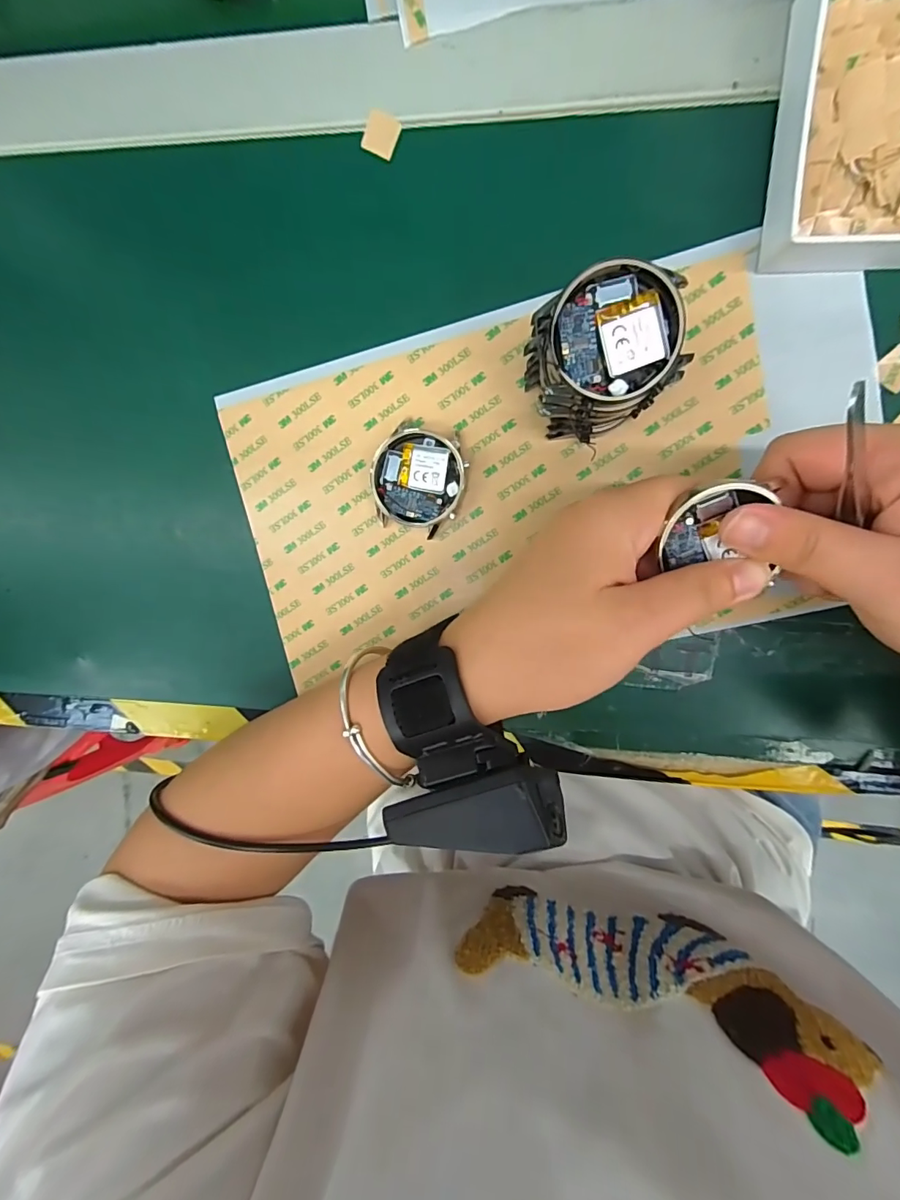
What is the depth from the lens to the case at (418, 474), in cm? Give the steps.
Edges: (427, 428), (428, 539)
Real span parallel to the image plane: about 5.4 cm
Apparent span = sqrt((428 - 427)^2 + (539 - 428)^2) = 111 px
Focal length: about 480 px
Distance from the camera = focal length * real span / apparent span = 480 * 5.4 / 111 = 23.4 cm
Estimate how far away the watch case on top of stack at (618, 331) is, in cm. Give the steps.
Edges: (618, 260), (618, 401)
Real span parallel to the image plane: about 5.0 cm
Apparent span = 401 - 260 = 141 px
Distance from the camera = focal length * real span / apparent span = 480 * 5.0 / 141 = 17.0 cm
